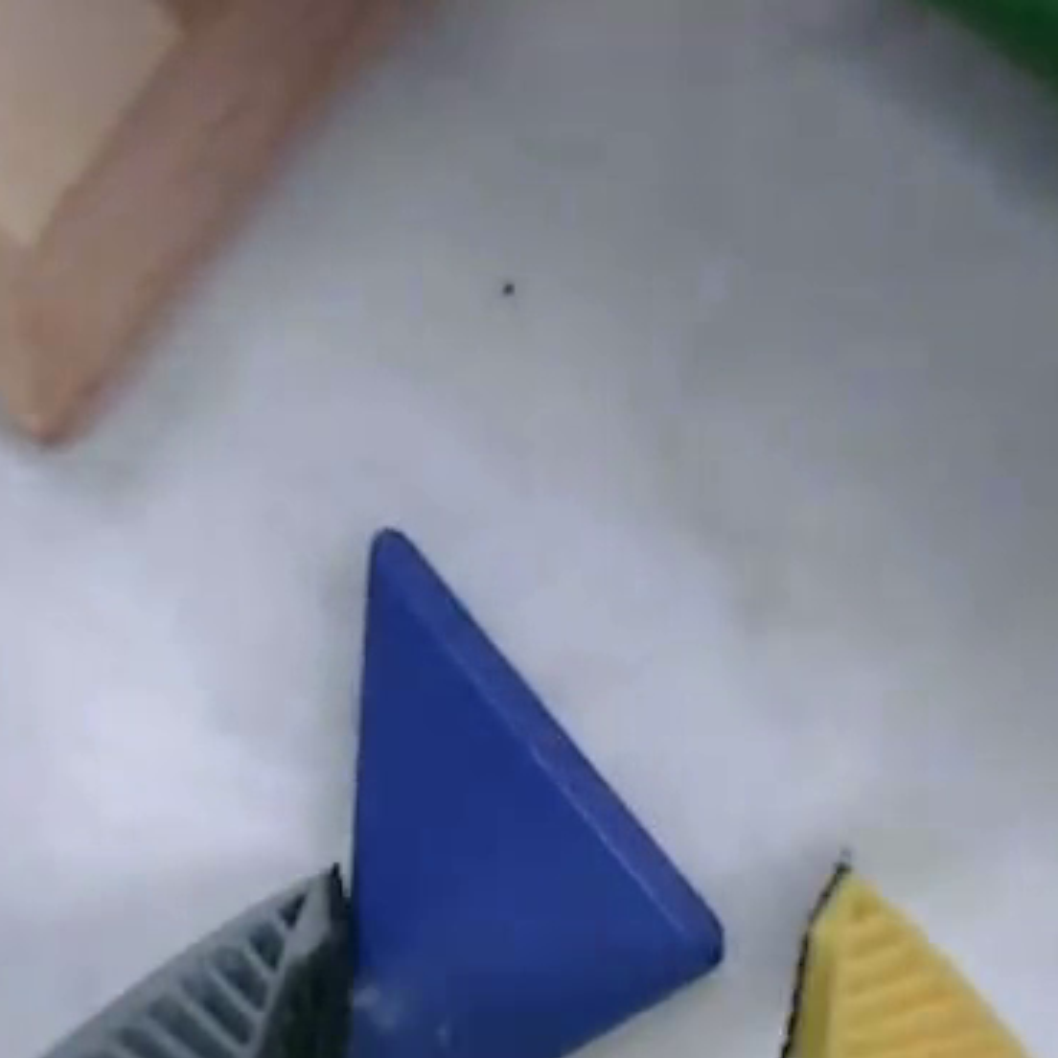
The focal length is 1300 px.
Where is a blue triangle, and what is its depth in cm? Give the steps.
Position in the image: (521, 918)
Endpoints: (356, 856), (680, 874)
Span in pixels = √((680 − 356)² + (874 − 856)²) = 324 px
Physical span ≈ 2.9 cm
Distance = focal length × physical span / span in pixels = 1300 × 2.9 / 324 = 11.6 cm
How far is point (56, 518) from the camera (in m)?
0.12
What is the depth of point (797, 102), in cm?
10.1
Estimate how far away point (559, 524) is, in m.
0.11
